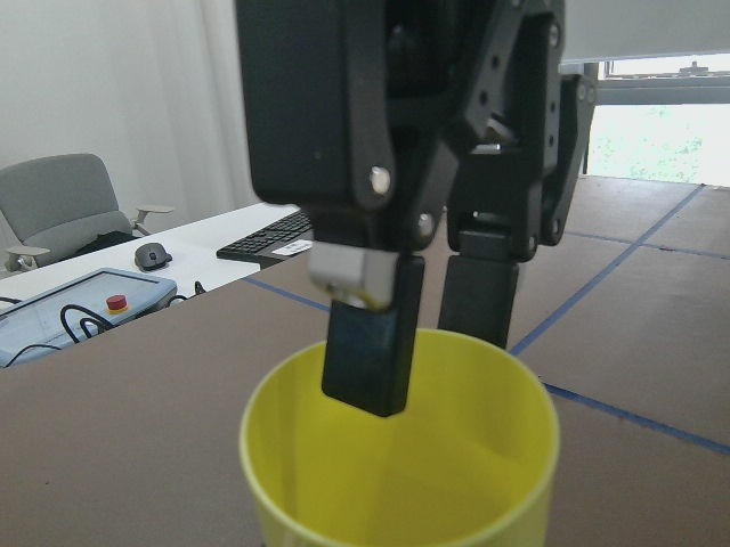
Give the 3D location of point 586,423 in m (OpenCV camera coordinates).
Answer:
(0.172, 0.115, 0.411)

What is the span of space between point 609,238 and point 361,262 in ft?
2.494

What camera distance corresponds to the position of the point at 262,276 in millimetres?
745

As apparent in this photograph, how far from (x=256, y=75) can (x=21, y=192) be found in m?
2.163

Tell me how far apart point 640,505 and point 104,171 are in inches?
89.77

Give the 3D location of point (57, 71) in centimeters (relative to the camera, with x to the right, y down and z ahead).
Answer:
(-131.9, -87.9, 226.2)

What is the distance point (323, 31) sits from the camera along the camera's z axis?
9.1cm

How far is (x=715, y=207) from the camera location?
2.874 feet

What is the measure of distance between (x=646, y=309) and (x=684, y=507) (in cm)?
28.7

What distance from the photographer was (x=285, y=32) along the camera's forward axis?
3.70 inches

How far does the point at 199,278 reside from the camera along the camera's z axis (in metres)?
1.041

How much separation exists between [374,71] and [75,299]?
966mm

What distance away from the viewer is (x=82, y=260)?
3.898 ft

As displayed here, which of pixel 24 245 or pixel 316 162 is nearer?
pixel 316 162

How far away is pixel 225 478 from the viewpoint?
0.385 meters

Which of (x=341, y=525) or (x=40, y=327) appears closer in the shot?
(x=341, y=525)

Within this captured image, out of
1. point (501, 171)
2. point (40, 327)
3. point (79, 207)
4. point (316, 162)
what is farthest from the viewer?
point (79, 207)

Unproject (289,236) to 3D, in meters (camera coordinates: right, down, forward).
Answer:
(-0.171, -0.089, 1.196)

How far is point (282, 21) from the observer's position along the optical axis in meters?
0.094

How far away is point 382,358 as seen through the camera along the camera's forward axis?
13.1cm

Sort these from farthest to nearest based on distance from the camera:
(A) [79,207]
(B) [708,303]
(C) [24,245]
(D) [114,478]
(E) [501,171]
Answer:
1. (A) [79,207]
2. (C) [24,245]
3. (B) [708,303]
4. (D) [114,478]
5. (E) [501,171]

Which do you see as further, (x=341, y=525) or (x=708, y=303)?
(x=708, y=303)

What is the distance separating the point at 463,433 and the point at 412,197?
76 millimetres
